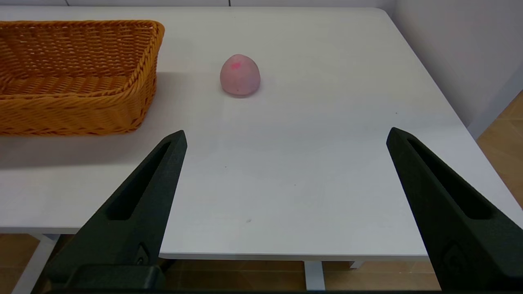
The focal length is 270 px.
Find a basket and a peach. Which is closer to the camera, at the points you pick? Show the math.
Basket: pixel (82, 110), depth ≈ 30.7 cm
Peach: pixel (240, 75), depth ≈ 38.2 cm
Comparison: 30.7 < 38.2
Answer: basket
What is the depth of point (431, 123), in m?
0.358
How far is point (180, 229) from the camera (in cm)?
26.7
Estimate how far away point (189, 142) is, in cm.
34.7
